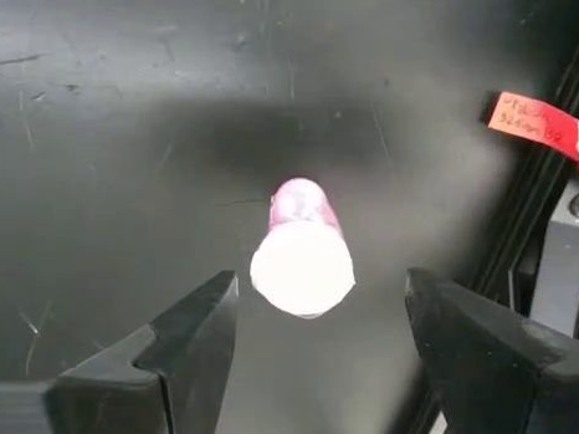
- Gripper needs to go left or right to reach the red tag at [532, 121]?
[1] left
[2] right
- 2
- How close are the fingertips to the small pink medicine bottle at [302, 249], distance-wise?
[1] 1.2 inches
[2] 3.5 inches
[3] 2.1 inches
[4] 0.7 inches
- 4
- Given the wrist camera frame, should the end effector be moved up or down to point directly at the red tag at [532, 121]?
[1] down
[2] up
- 2
- How much approach distance remains between the fingertips and the red tag at [532, 121]?
[1] 4.2 inches
[2] 8.9 inches
[3] 2.0 inches
[4] 1.0 inches
- 3
